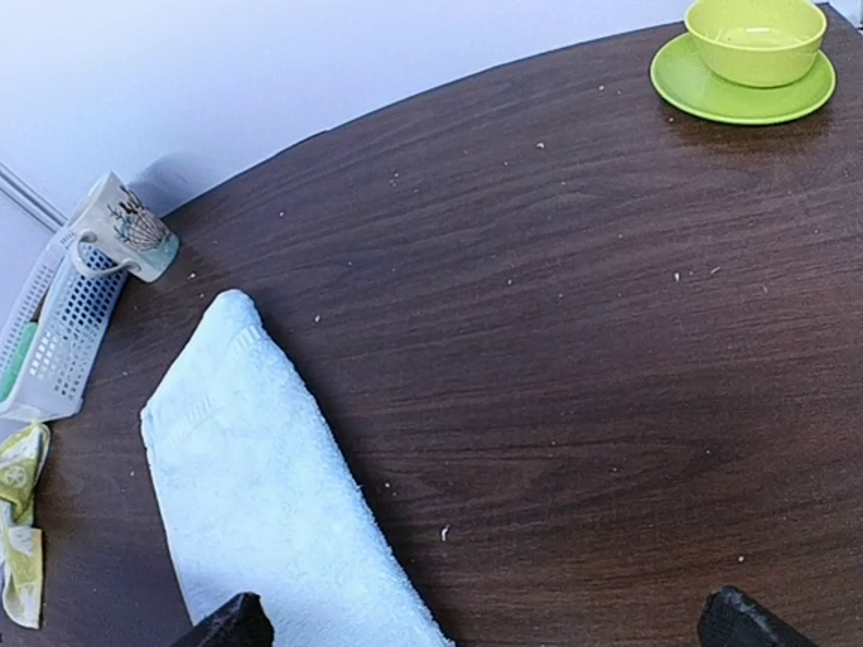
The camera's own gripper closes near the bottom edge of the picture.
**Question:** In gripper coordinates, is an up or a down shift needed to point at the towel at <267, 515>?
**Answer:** Down

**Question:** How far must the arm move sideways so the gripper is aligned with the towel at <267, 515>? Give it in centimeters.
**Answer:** Left by 14.3 centimeters

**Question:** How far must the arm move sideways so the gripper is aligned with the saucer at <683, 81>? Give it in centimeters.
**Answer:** Right by 16.1 centimeters

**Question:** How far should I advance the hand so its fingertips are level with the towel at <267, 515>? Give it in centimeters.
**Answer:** 17.6 centimeters

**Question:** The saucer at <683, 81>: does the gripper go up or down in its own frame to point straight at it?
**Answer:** Up

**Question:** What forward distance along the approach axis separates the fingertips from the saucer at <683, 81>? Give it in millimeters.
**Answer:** 340 millimeters

